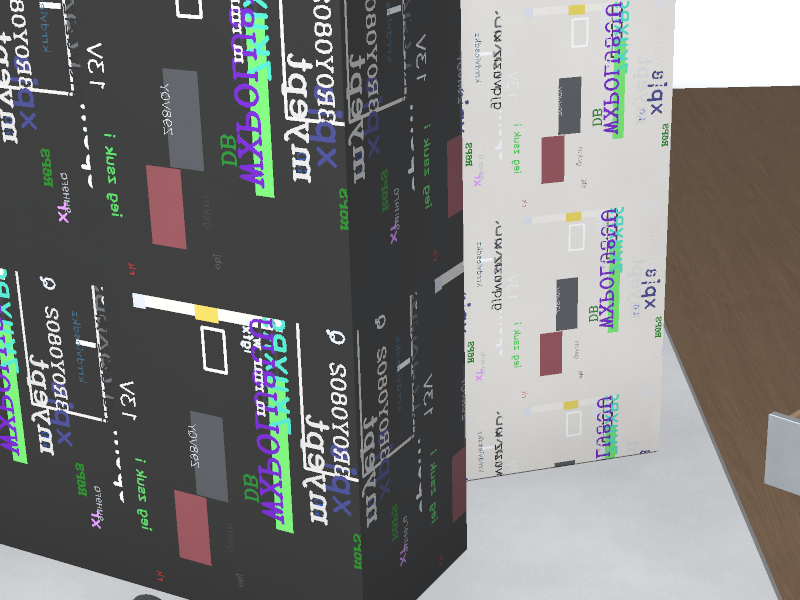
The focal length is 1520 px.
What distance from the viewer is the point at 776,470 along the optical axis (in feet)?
6.179

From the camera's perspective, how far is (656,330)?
463mm

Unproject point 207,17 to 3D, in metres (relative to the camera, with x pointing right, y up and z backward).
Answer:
(-0.043, 0.063, -0.340)

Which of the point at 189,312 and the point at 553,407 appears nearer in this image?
the point at 189,312

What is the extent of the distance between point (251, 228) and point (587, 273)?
13.3cm

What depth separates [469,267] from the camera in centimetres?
43.9

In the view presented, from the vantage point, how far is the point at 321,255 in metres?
0.345

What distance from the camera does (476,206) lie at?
43.3cm

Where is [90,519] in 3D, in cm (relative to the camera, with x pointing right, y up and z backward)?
(-8.4, -5.9, -41.2)

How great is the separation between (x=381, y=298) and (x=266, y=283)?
2.7 cm

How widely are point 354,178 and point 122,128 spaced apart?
0.062 m

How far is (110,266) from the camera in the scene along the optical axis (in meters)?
0.378

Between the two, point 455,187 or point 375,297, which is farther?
point 455,187

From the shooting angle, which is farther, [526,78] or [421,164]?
[526,78]

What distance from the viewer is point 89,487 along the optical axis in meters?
0.408

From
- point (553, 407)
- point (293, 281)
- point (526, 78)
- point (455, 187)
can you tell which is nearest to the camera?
point (293, 281)

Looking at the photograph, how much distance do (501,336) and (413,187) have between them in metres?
0.097

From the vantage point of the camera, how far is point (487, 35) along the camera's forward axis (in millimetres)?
417

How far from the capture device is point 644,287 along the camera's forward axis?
0.457m

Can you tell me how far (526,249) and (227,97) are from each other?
0.128 m

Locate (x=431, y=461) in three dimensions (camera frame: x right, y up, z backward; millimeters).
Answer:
(8, -42, -395)

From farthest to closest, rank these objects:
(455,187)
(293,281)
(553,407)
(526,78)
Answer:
(553,407) > (526,78) > (455,187) > (293,281)

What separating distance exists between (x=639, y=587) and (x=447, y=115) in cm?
13.6
